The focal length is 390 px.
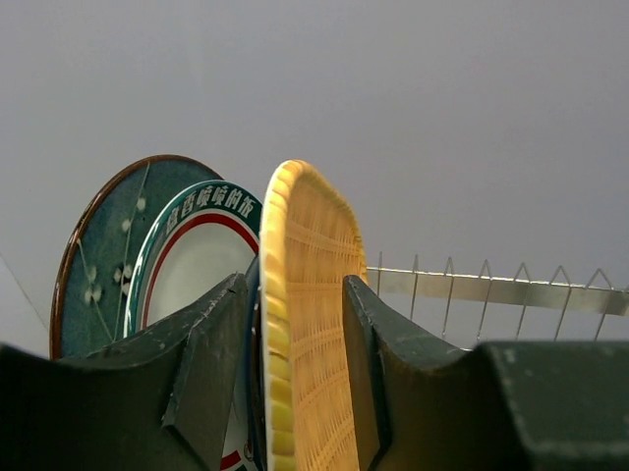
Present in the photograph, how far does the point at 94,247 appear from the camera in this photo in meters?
0.183

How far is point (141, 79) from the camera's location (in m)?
0.417

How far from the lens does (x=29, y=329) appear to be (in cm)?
66.3

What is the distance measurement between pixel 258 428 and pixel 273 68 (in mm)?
329

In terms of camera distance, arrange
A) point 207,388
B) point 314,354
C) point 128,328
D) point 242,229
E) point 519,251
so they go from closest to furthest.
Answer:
point 207,388, point 128,328, point 314,354, point 242,229, point 519,251

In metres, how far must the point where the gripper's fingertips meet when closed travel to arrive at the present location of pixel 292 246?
0.031

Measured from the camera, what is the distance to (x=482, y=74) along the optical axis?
0.355m

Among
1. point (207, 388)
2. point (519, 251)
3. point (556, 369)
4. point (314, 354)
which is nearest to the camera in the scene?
point (556, 369)

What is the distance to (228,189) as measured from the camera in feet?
0.845

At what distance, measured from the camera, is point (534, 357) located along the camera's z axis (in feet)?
0.110

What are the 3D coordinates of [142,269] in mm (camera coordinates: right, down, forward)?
(-74, 14, 173)

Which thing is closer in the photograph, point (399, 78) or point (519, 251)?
point (399, 78)

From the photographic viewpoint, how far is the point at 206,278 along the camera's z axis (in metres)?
0.243

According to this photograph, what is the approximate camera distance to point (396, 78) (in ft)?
1.216

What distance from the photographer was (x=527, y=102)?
36.0 centimetres

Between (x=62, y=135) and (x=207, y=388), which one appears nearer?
(x=207, y=388)

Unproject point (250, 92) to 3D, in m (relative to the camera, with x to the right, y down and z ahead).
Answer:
(-0.060, -0.154, 0.405)

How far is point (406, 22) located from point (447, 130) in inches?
4.35

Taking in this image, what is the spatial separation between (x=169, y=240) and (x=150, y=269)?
2.6 centimetres

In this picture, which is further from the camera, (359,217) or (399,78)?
(359,217)

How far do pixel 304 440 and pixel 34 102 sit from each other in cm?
49.4

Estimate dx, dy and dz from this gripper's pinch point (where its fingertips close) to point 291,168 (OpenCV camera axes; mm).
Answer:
(-2, -51, 38)

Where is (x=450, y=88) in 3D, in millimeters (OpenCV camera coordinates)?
(137, -144, 367)

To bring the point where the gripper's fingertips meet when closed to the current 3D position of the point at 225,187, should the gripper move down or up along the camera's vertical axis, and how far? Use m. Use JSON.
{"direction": "up", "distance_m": 0.050}

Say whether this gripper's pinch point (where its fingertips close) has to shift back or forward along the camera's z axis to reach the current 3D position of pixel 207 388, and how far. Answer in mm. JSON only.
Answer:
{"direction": "back", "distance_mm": 49}

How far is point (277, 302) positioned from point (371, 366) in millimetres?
72

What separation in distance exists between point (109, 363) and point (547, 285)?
359 millimetres
